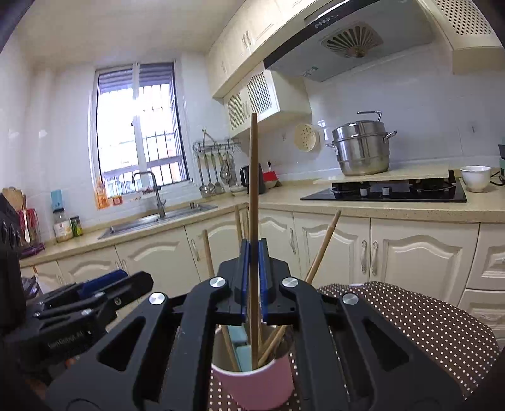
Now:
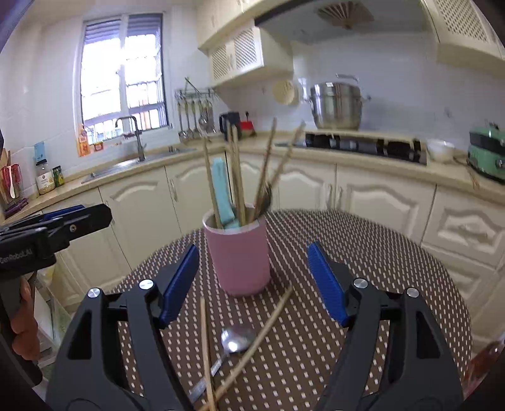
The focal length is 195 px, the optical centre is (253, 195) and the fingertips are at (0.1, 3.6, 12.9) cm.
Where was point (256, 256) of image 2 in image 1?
[276, 383]
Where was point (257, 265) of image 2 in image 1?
[278, 387]
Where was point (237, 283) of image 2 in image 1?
[256, 404]
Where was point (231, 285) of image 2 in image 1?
[250, 406]
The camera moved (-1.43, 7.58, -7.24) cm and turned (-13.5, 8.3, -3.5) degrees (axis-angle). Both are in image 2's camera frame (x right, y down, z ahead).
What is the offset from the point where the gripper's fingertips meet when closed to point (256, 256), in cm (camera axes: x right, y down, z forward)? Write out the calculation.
In image 1: (276, 383)
Lens distortion: too large to triangulate
Estimated depth ~ 23.3 cm
Right of the camera ~ 0.3 cm
Down from the camera ~ 7.5 cm
From the fingertips = (right, down, depth) - fingertips = (0.3, 7.5, 23.3) - (0.1, 3.6, 12.9) = (0.2, 3.9, 10.4) cm
Between the fingers? no
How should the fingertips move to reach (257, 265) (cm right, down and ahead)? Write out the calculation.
In image 1: (278, 387)
Lens distortion: too large to triangulate
Estimated depth ~ 23.8 cm
Right of the camera ~ 0.5 cm
Down from the camera ~ 8.9 cm
From the fingertips = (right, down, depth) - fingertips = (0.5, 8.9, 23.8) - (0.1, 3.6, 12.9) = (0.4, 5.3, 10.9) cm
Between the fingers? no
